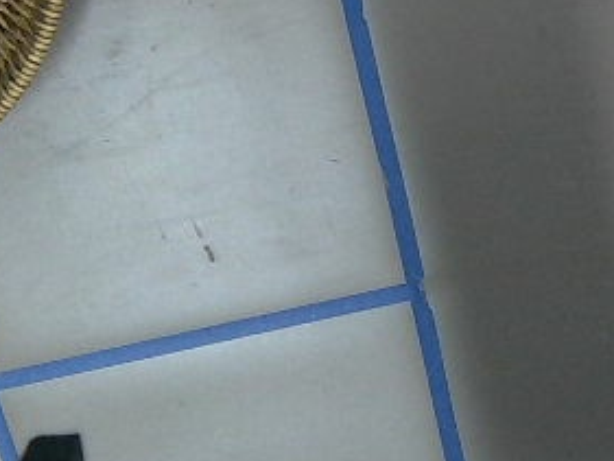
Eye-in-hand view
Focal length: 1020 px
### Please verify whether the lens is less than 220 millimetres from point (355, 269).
Nope.

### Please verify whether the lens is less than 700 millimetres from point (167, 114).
Yep.

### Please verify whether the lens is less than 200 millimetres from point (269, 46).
Nope.

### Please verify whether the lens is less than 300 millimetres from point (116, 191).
Nope.

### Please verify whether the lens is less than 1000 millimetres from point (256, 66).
Yep.

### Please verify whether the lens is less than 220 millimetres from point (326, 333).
Nope.

